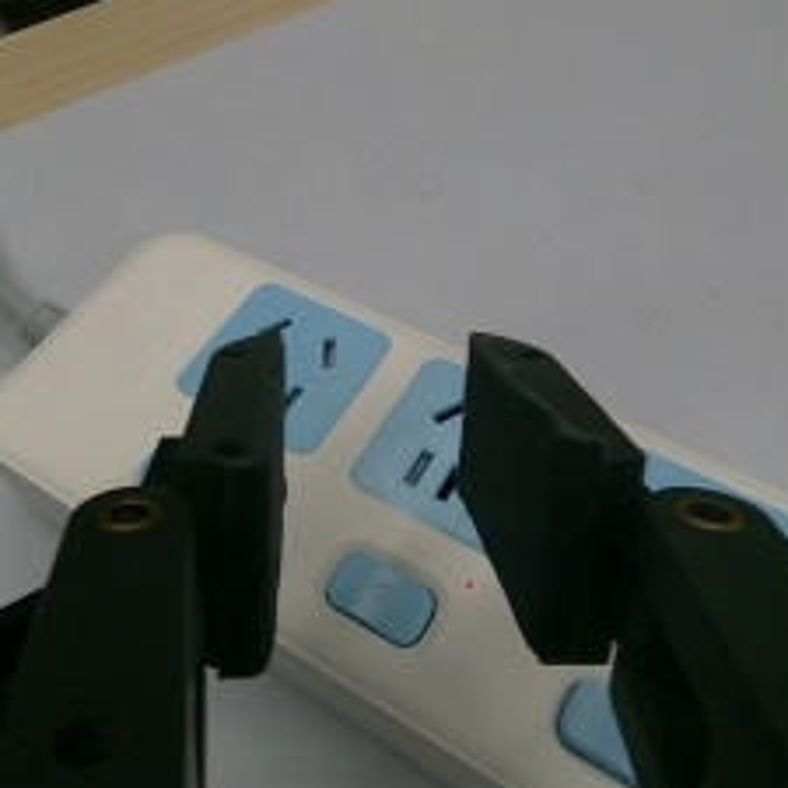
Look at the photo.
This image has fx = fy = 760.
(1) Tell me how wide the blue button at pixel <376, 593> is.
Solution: 11 millimeters
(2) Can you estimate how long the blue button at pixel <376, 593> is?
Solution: 18 millimeters
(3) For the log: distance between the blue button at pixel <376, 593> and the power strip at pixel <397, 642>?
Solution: 9 millimeters
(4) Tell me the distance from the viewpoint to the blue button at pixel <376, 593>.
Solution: 129 millimeters
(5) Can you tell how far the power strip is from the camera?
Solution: 124 millimeters
